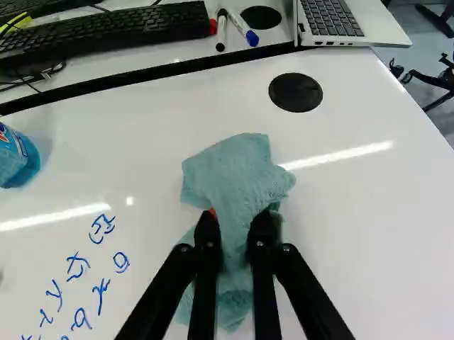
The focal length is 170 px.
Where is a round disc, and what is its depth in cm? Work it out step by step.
Position in the image: (295, 93)
Opposite edges: (268, 92), (323, 92)
Size in the image = 323 − 268 = 55 px
True size ≈ 9.2 cm
Depth = focal length × true size / size in the image = 170 × 9.2 / 55 = 28.4 cm
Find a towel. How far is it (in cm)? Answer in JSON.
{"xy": [237, 174], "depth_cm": 14.8}
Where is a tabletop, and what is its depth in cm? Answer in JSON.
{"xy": [362, 234], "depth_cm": 20.2}
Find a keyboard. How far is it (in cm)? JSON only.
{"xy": [114, 30], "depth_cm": 30.5}
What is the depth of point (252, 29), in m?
0.35
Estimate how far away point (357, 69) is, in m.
0.30
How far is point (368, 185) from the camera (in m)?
0.23
